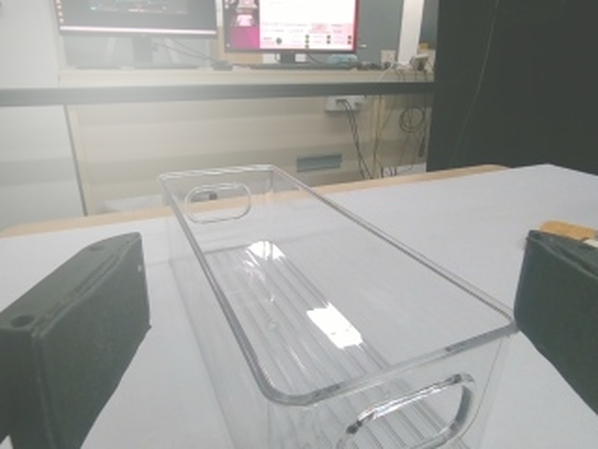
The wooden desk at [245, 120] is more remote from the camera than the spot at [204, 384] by 130 cm.
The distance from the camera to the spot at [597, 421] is 20 cm.
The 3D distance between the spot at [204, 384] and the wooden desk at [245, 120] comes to 139 cm.
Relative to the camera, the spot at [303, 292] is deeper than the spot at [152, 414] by 10 cm.
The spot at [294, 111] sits 158 cm from the camera.
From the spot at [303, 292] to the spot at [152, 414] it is 13 cm.
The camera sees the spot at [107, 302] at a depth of 7 cm.
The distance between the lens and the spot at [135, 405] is 20 cm.
